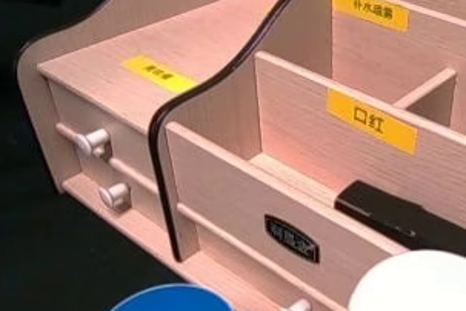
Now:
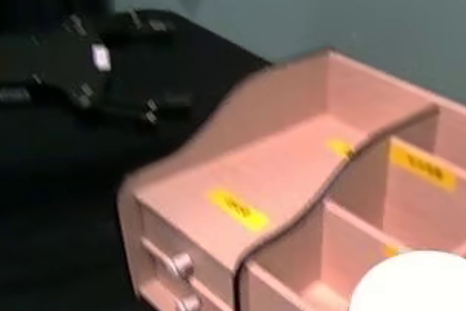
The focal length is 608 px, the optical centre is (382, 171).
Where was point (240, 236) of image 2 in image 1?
[160, 99]
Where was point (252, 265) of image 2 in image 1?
[172, 124]
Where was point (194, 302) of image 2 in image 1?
[121, 188]
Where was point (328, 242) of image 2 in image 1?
[265, 96]
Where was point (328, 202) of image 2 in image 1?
[260, 52]
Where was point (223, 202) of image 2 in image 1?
[142, 69]
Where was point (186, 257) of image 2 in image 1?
[102, 132]
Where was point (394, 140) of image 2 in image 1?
out of view
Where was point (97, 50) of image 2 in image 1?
out of view
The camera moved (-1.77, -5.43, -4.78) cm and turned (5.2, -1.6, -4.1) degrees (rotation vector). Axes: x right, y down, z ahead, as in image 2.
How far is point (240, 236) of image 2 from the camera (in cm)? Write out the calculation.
Match in image 1: (160, 99)
Lens distortion: small
Corrected for the turn = (160, 99) rotated by (-5.2, 1.6, 4.1) degrees = (184, 140)
Shift in y = 140 - 236 = -96 px
Pixels from centre = 140 - 171 = -31 px
Depth = (focal length · move down - pixels from centre · move ahead) / shift = (608 · (-5.43) - (-31) · (-4.78)) / (-96) = (-3301.44 - 148.18) / (-96) = -3449.62 / (-96) = 35.9 cm
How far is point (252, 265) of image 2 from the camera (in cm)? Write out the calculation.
Match in image 1: (172, 124)
Lens distortion: small
Corrected for the turn = (172, 124) rotated by (-5.2, 1.6, 4.1) degrees = (193, 165)
Shift in y = 165 - 265 = -100 px
Pixels from centre = 165 - 171 = -6 px
Depth = (focal length · move down - pixels from centre · move ahead) / shift = (608 · (-5.43) - (-6) · (-4.78)) / (-100) = (-3301.44 - 28.68) / (-100) = -3330.12 / (-100) = 33.3 cm
